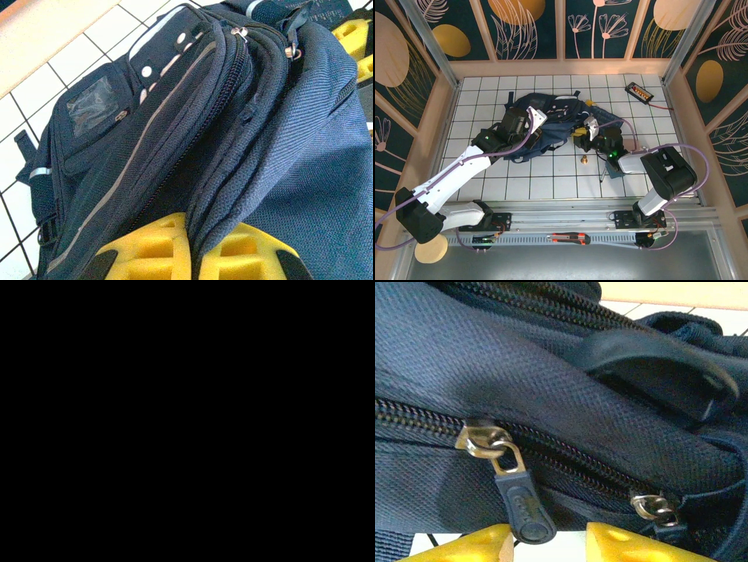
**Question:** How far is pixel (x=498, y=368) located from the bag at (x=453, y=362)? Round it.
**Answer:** 1 centimetre

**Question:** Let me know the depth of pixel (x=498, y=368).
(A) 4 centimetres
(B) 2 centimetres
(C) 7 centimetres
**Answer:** C

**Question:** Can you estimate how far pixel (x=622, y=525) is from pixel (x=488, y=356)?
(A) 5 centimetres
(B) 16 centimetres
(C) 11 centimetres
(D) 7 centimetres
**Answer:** D

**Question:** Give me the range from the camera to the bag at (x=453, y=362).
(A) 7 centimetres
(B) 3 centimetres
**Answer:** A

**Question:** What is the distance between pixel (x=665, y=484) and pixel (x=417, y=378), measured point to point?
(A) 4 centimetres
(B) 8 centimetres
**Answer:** B

